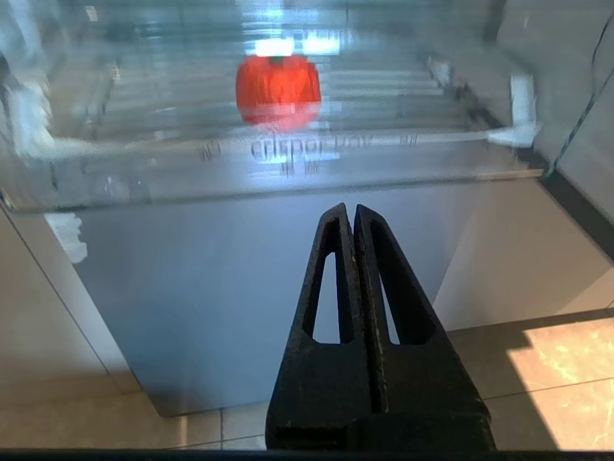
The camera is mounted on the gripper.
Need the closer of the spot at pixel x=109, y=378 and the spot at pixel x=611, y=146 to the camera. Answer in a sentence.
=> Of the spot at pixel x=109, y=378 and the spot at pixel x=611, y=146, the lower depth value goes to the spot at pixel x=611, y=146.
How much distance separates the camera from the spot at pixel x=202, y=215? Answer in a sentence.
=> From the lens, the spot at pixel x=202, y=215 is about 56.6 cm away.
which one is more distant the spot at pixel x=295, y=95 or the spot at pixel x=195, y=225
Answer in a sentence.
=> Between the spot at pixel x=295, y=95 and the spot at pixel x=195, y=225, the object deeper in the scene is the spot at pixel x=195, y=225.
